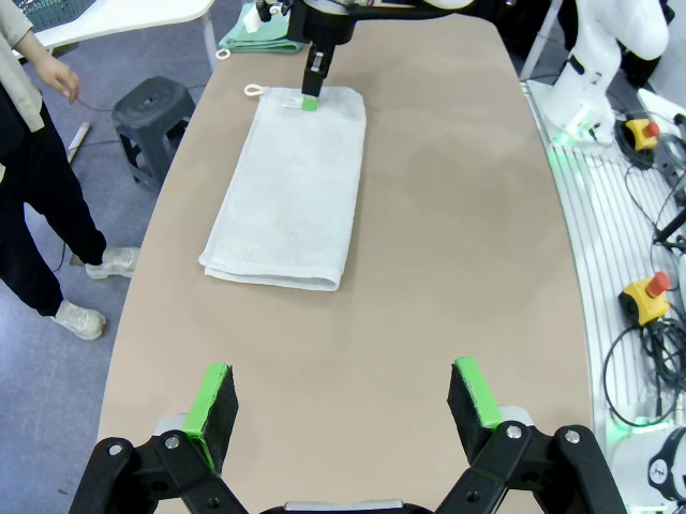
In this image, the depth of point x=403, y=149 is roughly 0.562 m.
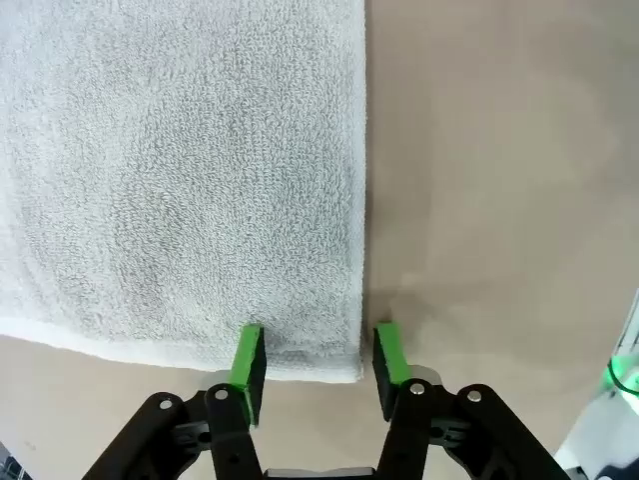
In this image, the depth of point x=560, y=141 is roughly 0.112 m.
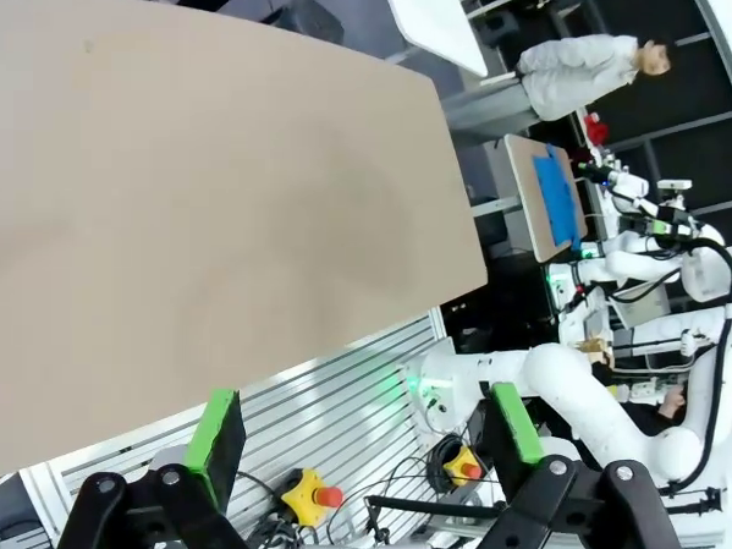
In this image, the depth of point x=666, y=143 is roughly 3.722 m.
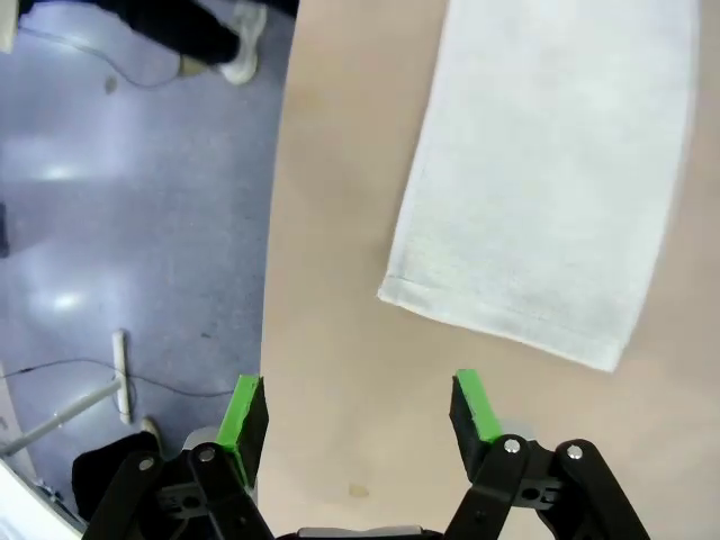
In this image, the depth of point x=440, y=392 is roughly 0.294 m.
